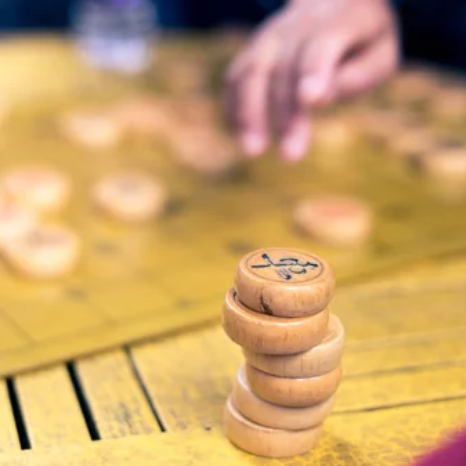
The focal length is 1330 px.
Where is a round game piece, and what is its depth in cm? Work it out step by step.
Pixel: (271, 328)
Opposite edges: (223, 321), (325, 335)
Size in the image = √((325 − 223)² + (335 − 321)²) = 103 px
Physical size ≈ 4.2 cm
Distance = focal length × physical size ÷ size in the image = 1330 × 4.2 ÷ 103 = 54.2 cm
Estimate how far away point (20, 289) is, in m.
0.719
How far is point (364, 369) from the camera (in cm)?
63.6
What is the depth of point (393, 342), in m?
0.660
